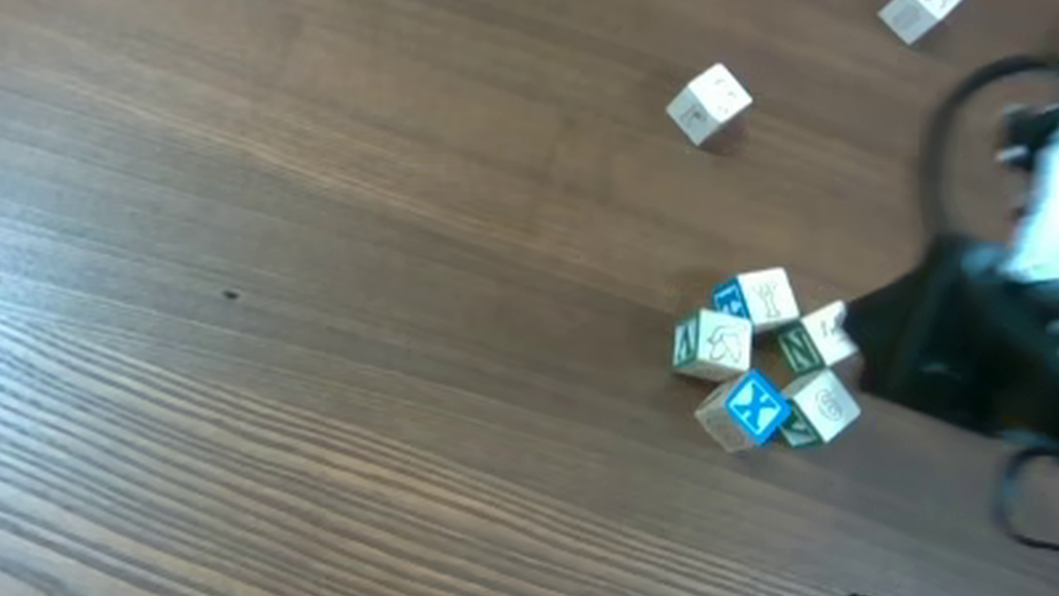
Is the horse cube at pixel (x=742, y=414)'s width under 0.02 m?
Answer:
No.
the depth at the horse cube at pixel (x=742, y=414)?
Answer:
0.445 m.
